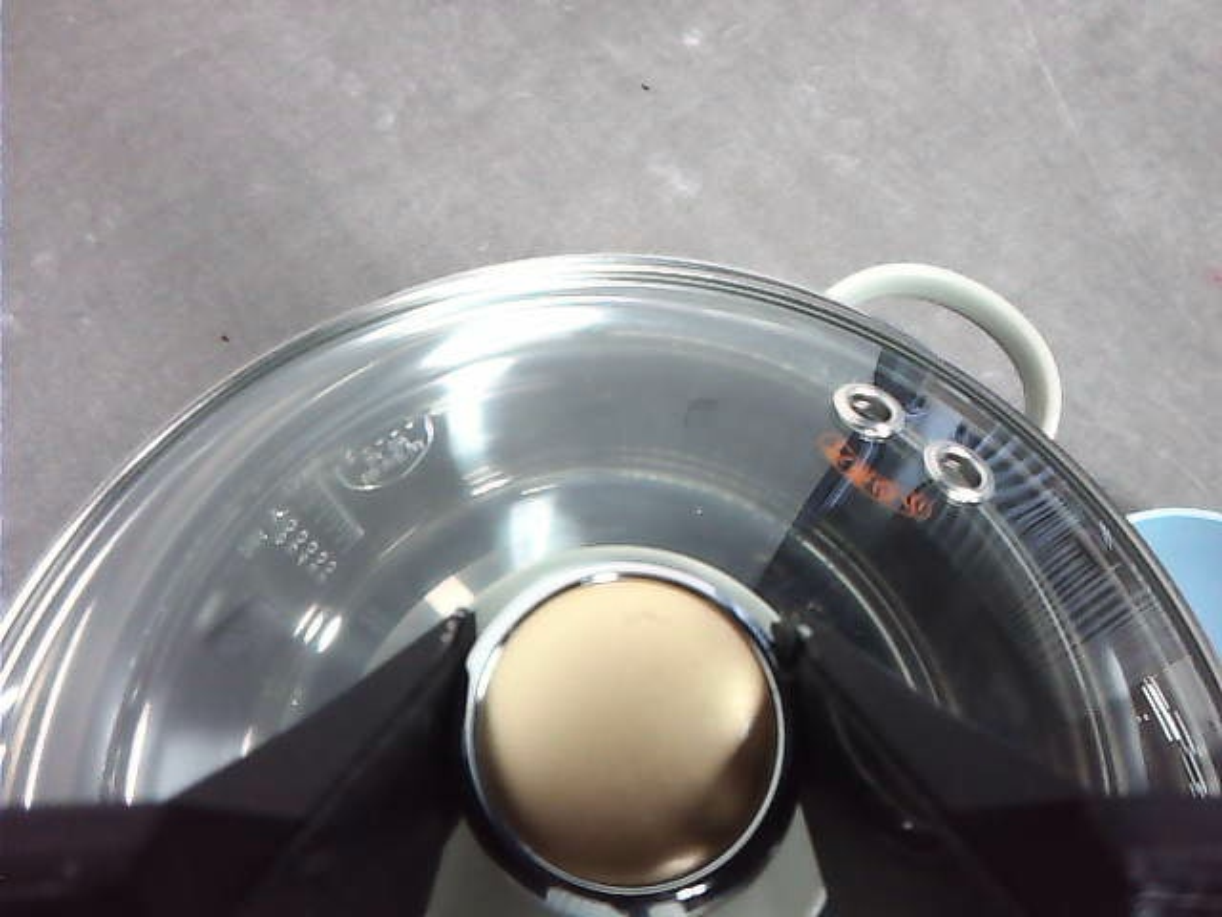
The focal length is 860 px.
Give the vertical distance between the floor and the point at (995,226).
Approx. 0.0 in
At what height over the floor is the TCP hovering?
Approx. 7.1 in
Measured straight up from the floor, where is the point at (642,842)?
Approx. 8.0 in
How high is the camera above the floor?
Approx. 12.4 in
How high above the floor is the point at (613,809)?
Approx. 8.0 in
